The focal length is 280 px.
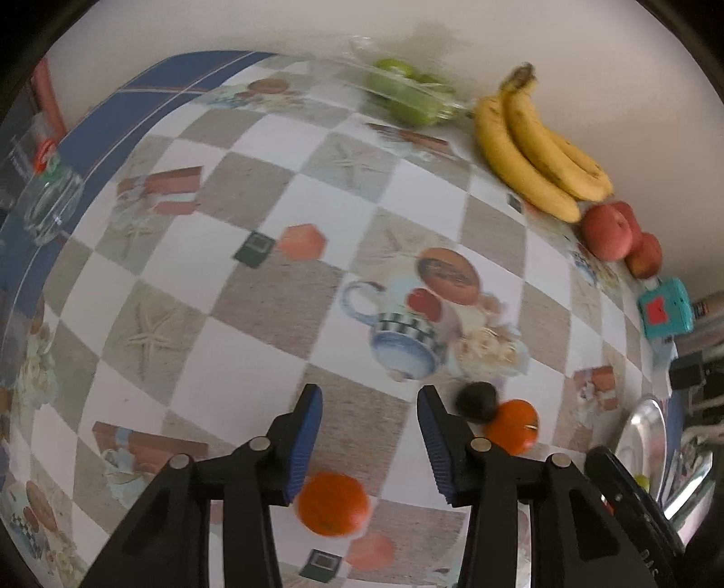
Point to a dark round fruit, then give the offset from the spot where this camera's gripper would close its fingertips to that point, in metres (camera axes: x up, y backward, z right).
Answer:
(478,400), offset (-0.014, -0.019, 0.066)

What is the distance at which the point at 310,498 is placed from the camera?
0.11 meters

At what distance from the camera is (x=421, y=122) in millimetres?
227

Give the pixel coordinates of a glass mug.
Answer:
(52, 204)

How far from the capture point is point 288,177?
18.2cm

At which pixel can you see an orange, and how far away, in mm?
(333,502), 106 mm

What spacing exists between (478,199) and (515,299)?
97 mm

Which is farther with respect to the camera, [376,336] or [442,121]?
[442,121]

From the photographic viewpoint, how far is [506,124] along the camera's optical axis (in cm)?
21.0

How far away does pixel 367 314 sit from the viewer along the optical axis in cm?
16.8

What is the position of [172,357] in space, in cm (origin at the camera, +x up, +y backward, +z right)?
(-2.3, -13.3, -11.3)

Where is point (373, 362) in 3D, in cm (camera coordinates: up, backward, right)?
(-2.6, -16.0, 0.4)

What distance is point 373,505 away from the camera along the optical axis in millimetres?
134

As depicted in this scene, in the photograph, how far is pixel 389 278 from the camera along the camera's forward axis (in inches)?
7.02

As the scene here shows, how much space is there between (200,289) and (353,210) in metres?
0.12

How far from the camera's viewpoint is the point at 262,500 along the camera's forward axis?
0.06m

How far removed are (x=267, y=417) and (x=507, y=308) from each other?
0.18m

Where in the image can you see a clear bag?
(407, 91)

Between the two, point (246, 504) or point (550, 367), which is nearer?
point (246, 504)

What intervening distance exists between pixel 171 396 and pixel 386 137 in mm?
266

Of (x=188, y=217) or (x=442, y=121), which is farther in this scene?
(x=442, y=121)
